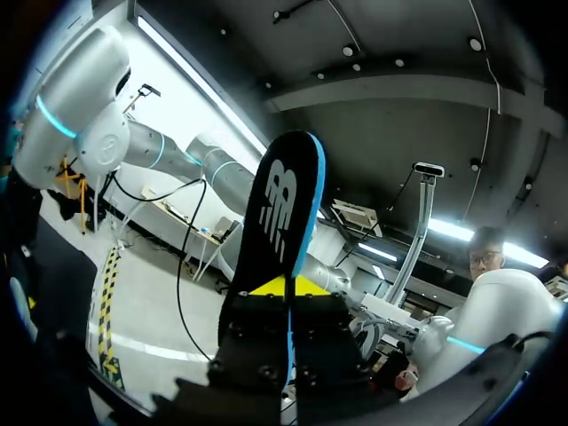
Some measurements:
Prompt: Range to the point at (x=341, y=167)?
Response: Roughly 3.71 meters

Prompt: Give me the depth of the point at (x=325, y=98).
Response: Roughly 2.00 meters

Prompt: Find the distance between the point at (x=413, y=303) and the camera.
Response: Roughly 4.75 meters

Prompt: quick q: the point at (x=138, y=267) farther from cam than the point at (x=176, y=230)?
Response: No

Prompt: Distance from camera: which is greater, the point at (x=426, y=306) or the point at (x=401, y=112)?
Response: The point at (x=426, y=306)

